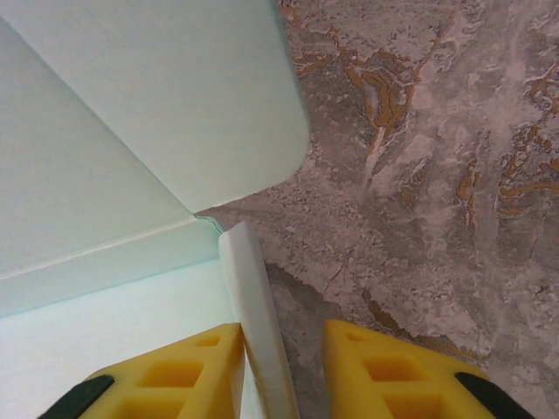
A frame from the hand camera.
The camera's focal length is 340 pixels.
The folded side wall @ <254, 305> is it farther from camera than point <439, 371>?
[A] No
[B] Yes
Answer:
[B] Yes
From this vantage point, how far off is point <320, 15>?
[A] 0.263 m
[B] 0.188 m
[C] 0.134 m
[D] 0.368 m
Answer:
[C] 0.134 m
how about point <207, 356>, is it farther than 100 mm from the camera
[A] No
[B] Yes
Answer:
[A] No
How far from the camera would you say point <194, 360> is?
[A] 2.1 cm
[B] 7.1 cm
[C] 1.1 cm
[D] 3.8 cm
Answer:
[B] 7.1 cm
